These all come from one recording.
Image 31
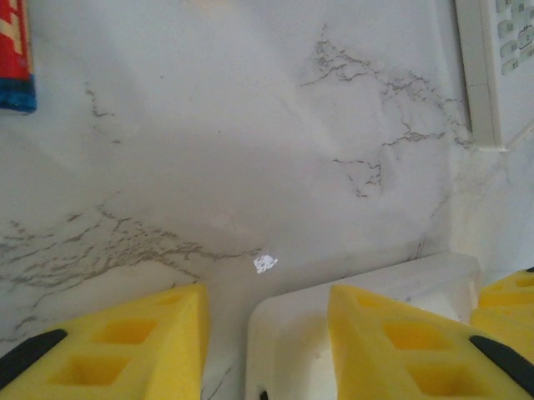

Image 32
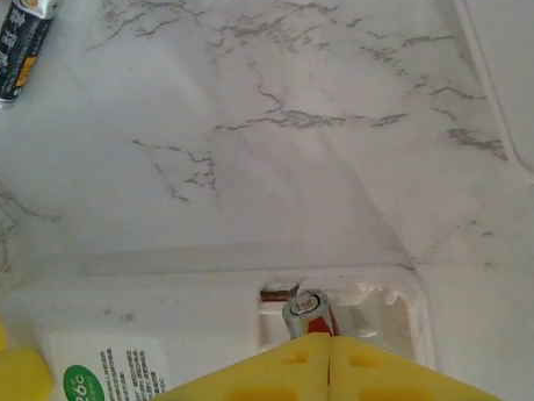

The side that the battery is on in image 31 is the left.
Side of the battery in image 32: left.
